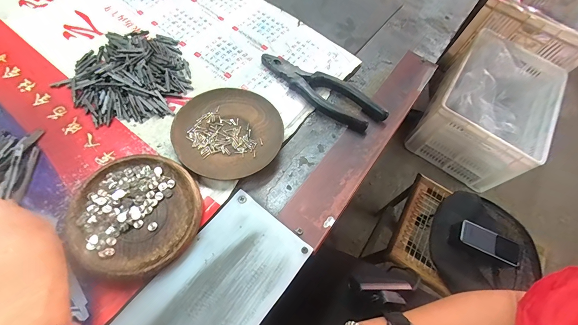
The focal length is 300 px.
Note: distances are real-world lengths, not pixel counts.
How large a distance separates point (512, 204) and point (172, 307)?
1.319 meters

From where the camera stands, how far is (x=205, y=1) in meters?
0.435

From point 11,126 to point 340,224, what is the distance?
882 millimetres

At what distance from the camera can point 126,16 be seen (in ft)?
1.327

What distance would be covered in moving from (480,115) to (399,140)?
28.1 centimetres

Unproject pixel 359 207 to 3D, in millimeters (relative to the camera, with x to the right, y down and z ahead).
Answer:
(246, 157, 1038)

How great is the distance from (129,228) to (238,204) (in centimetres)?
10.0

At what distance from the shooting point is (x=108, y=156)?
30.8cm

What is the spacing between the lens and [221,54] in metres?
0.393

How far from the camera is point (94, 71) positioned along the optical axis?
0.347 metres

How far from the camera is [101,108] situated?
32.7 cm

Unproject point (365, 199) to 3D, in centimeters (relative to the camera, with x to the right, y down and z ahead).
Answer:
(27.0, 13.1, 104.2)

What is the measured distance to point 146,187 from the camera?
283 millimetres

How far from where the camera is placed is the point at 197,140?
321 millimetres

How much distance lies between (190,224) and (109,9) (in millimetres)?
336

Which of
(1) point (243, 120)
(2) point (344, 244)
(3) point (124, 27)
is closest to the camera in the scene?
(1) point (243, 120)

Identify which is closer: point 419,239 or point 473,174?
point 419,239

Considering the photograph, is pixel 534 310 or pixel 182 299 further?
pixel 534 310

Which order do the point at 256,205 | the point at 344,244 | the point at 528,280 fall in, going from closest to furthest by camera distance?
the point at 256,205
the point at 528,280
the point at 344,244

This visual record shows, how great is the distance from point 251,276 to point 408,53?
375 mm

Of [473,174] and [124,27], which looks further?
[473,174]

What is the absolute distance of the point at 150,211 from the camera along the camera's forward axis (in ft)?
0.918

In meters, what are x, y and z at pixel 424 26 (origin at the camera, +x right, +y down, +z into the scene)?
(0.216, -0.217, 0.471)
